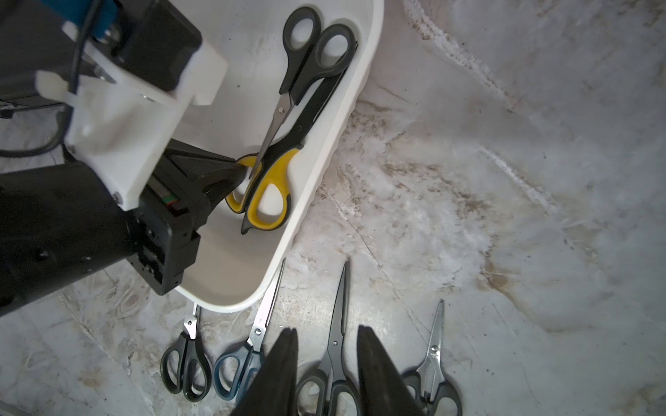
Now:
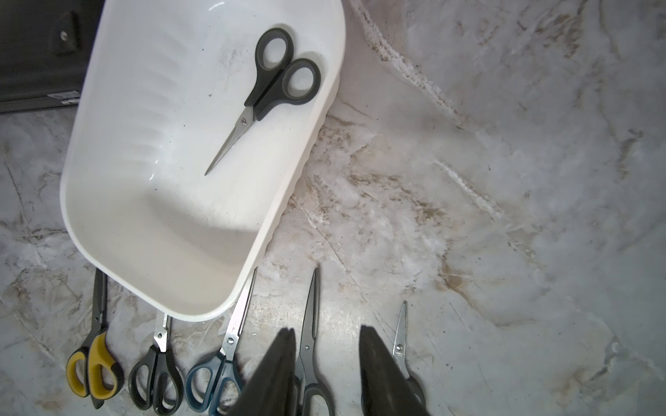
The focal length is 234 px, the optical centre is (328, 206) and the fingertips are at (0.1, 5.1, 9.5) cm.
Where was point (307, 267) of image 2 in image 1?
[337, 261]
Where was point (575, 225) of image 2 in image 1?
[649, 221]
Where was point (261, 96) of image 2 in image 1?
[294, 79]
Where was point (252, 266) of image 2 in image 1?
[280, 259]
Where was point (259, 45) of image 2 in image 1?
[286, 28]
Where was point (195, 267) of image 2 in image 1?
[223, 257]
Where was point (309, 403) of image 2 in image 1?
[337, 399]
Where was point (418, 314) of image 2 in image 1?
[456, 314]
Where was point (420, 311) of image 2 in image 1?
[459, 311]
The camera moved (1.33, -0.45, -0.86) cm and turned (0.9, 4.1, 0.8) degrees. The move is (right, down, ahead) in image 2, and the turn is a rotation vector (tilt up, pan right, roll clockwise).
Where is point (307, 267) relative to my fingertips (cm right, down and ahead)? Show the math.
Match in image 1: (337, 261)
Lens distortion: small
With the camera's turn undone = (337, 261) rotated by (-0.9, -4.1, -0.8) degrees = (321, 265)
Disparity in x = 321 - 307 = 14 px
Pixels from centre = 321 - 328 = -7 px
Depth = (focal length · move right - pixels from centre · move ahead) / disparity = (234 · 1.33 - (-7) · (-0.86)) / 14 = (311.22 - 6.02) / 14 = 305.2 / 14 = 21.8 cm
Right of the camera ≈ -1.9 cm
Down from the camera ≈ 5.3 cm
From the fingertips = (right, down, depth) - fingertips = (-1.9, 5.3, 21.8) - (0.1, 5.1, 9.5) = (-2.0, 0.2, 12.3) cm
Is that point where the fingertips would close? no
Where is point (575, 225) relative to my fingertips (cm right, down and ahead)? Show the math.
Match in image 1: (649, 221)
Lens distortion: small
With the camera's turn undone = (649, 221) rotated by (-0.9, -4.1, -0.8) degrees = (605, 219)
Disparity in x = 605 - 575 = 30 px
Pixels from centre = 605 - 328 = 277 px
Depth = (focal length · move right - pixels from centre · move ahead) / disparity = (234 · 1.33 - 277 · (-0.86)) / 30 = (311.22 - (-238.22)) / 30 = 549.44 / 30 = 18.3 cm
Right of the camera = (x - centre x) · depth / focal length = (575 - 328) · 18.3 / 234 = 19.3 cm
Down from the camera = (y - centre y) · depth / focal length = (225 - 206) · 18.3 / 234 = 1.5 cm
From the fingertips = (right, down, depth) - fingertips = (19.3, 1.5, 18.3) - (0.1, 5.1, 9.5) = (19.2, -3.6, 8.8) cm
Is that point where the fingertips would close? no
